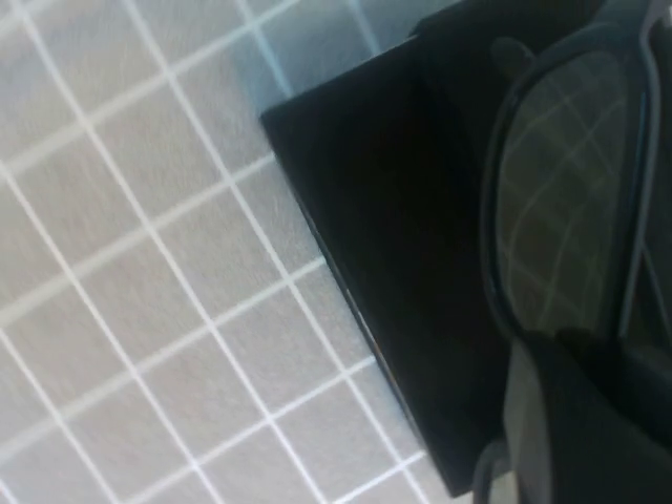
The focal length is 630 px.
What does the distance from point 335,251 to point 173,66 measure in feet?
0.34

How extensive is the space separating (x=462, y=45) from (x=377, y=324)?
10.6cm

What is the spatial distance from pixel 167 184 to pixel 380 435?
0.14m

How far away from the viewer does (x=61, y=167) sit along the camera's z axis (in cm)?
26.4

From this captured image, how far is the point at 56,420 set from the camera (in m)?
0.28

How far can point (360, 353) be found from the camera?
27.6 cm

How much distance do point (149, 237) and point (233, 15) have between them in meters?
0.10

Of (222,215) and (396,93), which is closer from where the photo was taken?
(396,93)

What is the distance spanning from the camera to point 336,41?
260 millimetres

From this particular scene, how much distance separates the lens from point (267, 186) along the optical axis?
266mm

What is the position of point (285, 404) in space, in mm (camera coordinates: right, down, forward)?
(-18, 64, 278)

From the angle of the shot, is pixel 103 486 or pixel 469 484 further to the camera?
pixel 103 486

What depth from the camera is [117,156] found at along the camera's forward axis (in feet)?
0.86

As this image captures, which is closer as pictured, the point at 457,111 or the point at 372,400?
the point at 457,111

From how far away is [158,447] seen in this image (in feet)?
0.92

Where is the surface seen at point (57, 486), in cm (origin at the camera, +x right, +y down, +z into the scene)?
(-11.9, 10.0, 28.0)

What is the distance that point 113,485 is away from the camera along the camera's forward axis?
0.28 m

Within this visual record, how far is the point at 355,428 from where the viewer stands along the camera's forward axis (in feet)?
0.92

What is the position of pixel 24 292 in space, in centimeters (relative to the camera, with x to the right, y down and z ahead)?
(-12.8, 1.4, 27.0)

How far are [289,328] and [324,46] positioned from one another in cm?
11.9

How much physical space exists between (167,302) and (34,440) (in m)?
0.09
